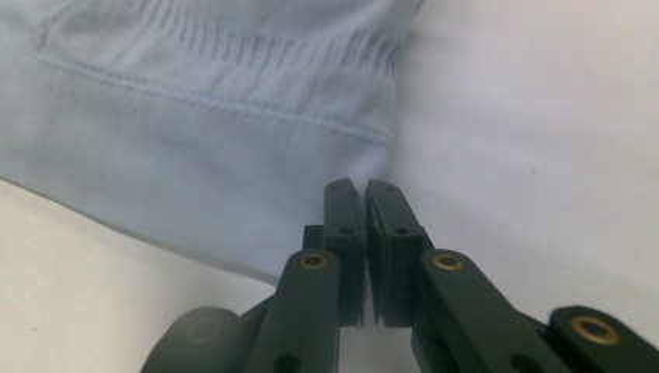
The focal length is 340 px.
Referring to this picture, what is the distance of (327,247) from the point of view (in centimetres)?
7.5

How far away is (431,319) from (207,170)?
0.089 m

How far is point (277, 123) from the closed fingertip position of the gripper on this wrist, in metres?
0.042

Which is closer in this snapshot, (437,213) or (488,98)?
(437,213)

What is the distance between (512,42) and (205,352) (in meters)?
0.181

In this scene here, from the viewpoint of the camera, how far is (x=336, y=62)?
139 mm

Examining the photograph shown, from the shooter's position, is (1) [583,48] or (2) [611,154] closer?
(2) [611,154]

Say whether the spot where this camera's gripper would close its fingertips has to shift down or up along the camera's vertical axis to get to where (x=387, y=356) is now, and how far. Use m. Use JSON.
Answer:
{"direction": "down", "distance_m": 0.046}

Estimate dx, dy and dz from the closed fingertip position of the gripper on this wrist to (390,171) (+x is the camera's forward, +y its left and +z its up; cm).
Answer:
(0.8, -1.3, 1.2)

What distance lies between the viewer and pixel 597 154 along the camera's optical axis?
0.129 metres

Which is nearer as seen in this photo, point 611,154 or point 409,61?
point 611,154

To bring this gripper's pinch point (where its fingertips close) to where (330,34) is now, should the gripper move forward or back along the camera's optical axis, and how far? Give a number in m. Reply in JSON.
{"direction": "forward", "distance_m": 0.034}

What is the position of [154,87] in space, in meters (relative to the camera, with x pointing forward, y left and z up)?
(0.143, 0.074, 0.042)

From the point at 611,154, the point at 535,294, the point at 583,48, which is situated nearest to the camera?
the point at 535,294

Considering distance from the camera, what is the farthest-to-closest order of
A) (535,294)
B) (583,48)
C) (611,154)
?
(583,48) > (611,154) > (535,294)

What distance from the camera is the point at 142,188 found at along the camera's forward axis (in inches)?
4.70

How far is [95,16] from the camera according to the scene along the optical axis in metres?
0.170

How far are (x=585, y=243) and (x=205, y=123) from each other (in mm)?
142

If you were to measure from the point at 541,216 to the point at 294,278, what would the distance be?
0.100 metres

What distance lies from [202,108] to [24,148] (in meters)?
0.080

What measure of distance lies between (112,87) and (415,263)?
0.151m

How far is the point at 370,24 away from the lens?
0.143m

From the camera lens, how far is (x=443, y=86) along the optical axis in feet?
0.500

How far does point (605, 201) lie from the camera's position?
0.121 m

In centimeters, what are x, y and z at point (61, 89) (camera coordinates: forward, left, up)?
(15.7, 12.5, 4.5)

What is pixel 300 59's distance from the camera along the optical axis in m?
0.143

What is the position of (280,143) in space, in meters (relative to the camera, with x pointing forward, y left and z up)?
(0.121, 0.017, 0.015)
